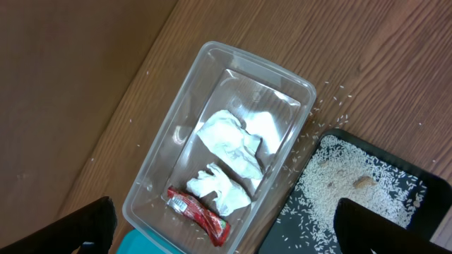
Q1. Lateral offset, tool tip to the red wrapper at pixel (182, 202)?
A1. Left: 7.8 cm

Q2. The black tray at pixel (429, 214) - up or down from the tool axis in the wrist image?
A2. Down

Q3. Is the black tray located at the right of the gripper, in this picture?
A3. Yes

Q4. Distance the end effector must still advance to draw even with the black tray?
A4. 17.7 cm

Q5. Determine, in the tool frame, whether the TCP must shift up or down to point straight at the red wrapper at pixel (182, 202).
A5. Down

